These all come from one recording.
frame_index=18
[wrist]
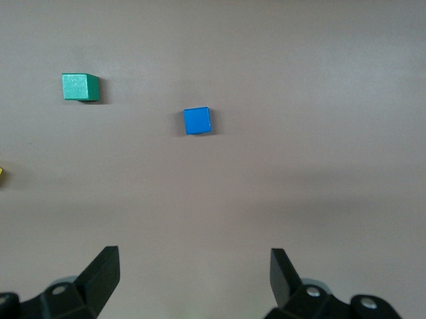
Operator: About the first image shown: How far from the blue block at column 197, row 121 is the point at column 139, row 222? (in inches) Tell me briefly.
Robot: Around 11.0 in, point to point.
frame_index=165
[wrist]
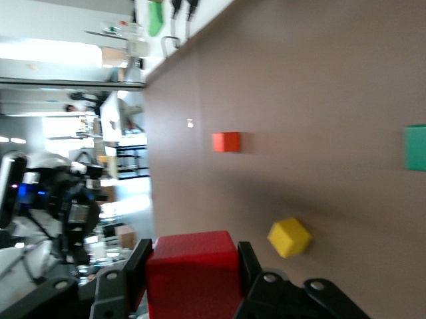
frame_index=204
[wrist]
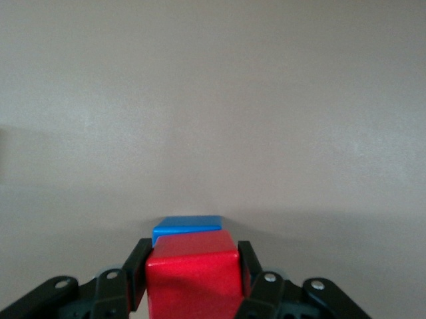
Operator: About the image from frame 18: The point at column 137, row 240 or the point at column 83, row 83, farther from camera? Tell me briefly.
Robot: The point at column 137, row 240, by depth.
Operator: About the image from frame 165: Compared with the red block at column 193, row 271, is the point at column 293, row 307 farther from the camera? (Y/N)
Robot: N.
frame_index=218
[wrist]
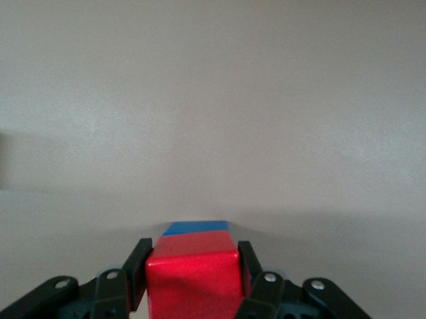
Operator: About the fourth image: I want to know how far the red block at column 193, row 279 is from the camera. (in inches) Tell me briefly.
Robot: The depth is 5.3 in.
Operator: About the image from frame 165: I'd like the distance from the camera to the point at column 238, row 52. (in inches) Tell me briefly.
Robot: 24.8 in from the camera.
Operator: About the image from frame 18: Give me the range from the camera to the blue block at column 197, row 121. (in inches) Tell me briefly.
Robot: That's 20.3 in.
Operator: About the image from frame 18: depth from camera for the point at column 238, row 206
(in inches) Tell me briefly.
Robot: Maybe 23.6 in.
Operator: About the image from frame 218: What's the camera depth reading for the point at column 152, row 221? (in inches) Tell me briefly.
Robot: Depth: 9.2 in.
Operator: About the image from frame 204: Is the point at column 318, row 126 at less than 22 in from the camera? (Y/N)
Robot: Y.
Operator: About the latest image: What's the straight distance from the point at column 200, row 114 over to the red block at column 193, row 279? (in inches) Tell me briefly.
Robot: Around 5.8 in, point to point.
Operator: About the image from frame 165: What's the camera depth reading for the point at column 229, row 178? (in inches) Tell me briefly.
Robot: Roughly 28.8 in from the viewpoint.
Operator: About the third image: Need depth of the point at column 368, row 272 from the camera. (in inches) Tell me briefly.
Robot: Its depth is about 9.0 in.
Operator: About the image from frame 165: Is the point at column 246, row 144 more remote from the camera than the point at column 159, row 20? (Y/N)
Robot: N.
